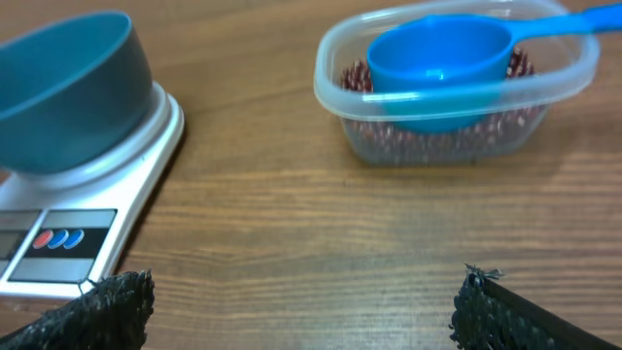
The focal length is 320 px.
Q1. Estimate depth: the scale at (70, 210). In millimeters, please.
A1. 243 mm

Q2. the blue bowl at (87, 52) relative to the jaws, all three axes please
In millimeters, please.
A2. left 224 mm / up 52 mm / forward 264 mm

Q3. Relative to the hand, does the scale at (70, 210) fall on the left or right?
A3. left

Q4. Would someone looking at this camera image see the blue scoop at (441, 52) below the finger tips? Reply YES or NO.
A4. NO

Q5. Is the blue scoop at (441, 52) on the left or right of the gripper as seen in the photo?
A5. right

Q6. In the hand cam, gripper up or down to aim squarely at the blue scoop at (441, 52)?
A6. up

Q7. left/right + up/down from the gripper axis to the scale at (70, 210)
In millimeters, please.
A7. left 186 mm / down 56 mm

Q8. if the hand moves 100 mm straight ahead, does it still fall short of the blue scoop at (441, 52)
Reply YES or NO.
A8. YES

